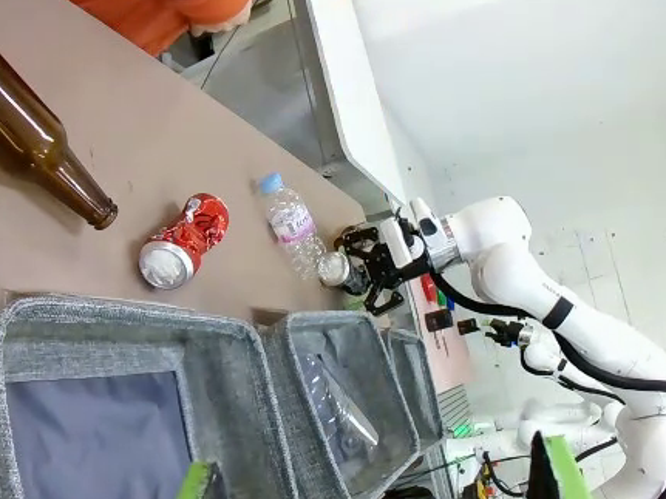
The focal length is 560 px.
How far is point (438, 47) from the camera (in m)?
2.090
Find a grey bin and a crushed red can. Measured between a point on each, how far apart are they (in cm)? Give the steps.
Grey bin: pixel (172, 366), depth ~ 49.6 cm
Crushed red can: pixel (172, 254), depth ~ 47.9 cm
Difference across the image ~ 10.2 cm
Depth difference = 49.6 - 47.9 = 1.7 cm
Straight-line distance = sqrt(difference across the image**2 + depth difference**2) = sqrt(10.2**2 + 1.7**2) = 10.3 cm
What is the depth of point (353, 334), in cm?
83.8
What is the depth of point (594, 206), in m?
3.238
